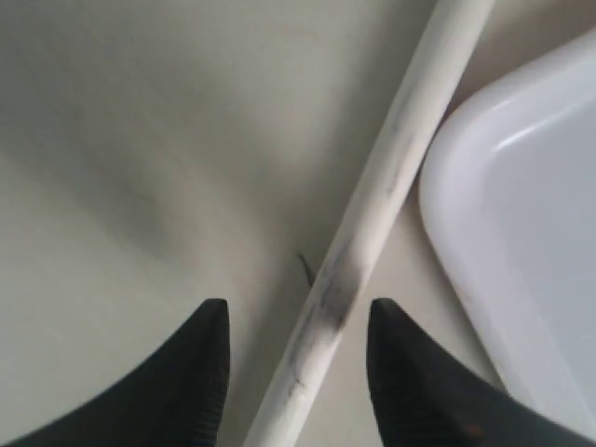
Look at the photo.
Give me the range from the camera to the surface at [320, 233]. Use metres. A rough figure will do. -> 0.14 m
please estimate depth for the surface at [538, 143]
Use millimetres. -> 135 mm
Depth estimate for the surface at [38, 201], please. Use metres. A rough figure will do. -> 0.15 m
